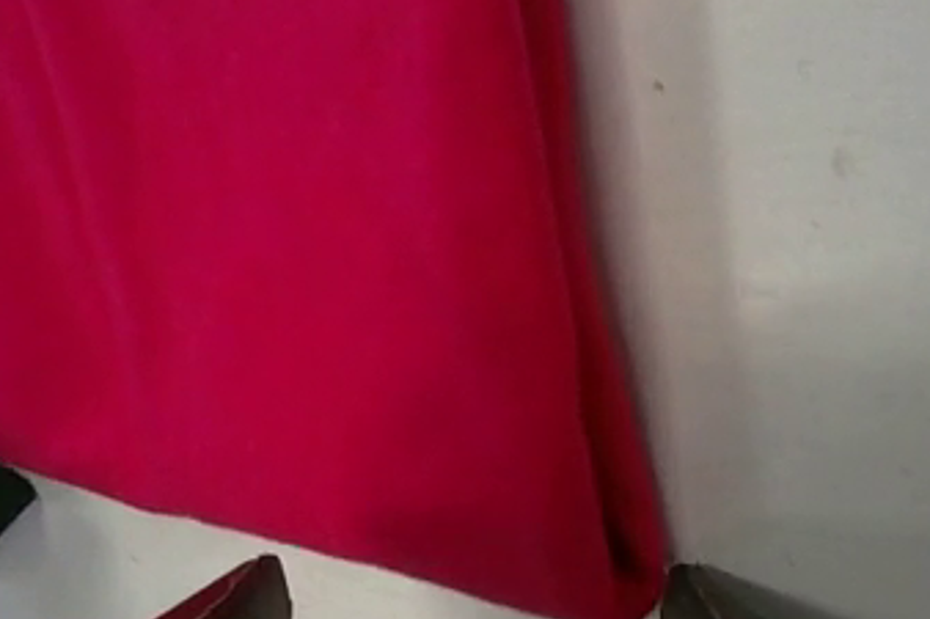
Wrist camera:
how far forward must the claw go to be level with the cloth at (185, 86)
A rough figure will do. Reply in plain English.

Along the tool axis, the cloth at (185, 86) sits beyond the tool tip by 7 centimeters.

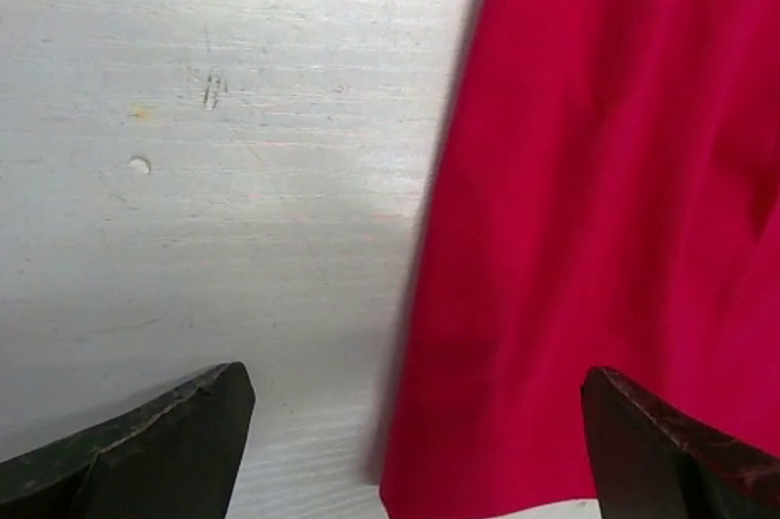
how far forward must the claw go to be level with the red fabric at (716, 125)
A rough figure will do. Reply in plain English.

Along the tool axis, the red fabric at (716, 125) sits beyond the tool tip by 7 centimeters.

